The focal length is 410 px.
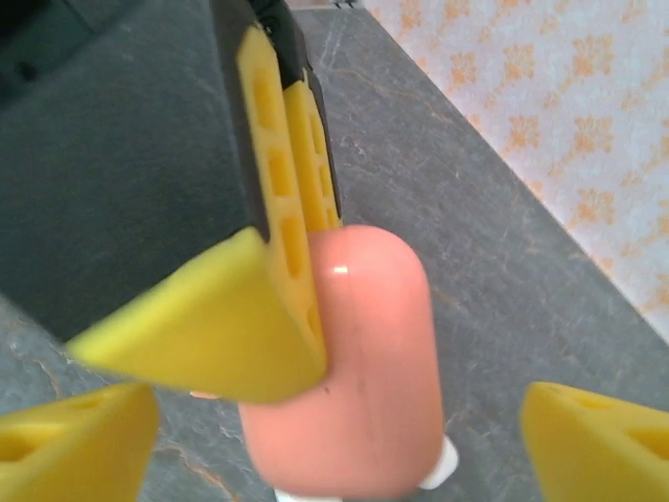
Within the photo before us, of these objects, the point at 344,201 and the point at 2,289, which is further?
the point at 344,201

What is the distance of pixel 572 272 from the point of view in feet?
1.700

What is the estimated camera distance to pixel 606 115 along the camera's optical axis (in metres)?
0.502

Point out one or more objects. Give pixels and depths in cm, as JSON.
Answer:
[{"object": "coral charging case", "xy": [365, 356], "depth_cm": 7.7}]

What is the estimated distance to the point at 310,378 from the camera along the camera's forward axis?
74mm

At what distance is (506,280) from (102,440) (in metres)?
0.467

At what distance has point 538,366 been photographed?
1.395 feet

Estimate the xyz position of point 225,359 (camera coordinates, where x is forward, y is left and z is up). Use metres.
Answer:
(0.064, 0.018, -0.018)

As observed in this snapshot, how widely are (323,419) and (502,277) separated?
44.2 centimetres

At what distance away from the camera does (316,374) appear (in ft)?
0.242

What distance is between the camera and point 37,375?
11.43 inches

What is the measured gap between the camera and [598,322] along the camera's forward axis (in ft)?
1.590

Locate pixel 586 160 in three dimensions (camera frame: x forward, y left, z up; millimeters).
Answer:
(535, -328, 115)

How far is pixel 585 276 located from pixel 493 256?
13.8 cm

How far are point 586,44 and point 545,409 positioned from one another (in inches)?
22.13

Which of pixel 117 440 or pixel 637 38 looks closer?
pixel 117 440

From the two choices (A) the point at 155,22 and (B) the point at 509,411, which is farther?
(B) the point at 509,411

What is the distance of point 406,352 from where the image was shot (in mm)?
79
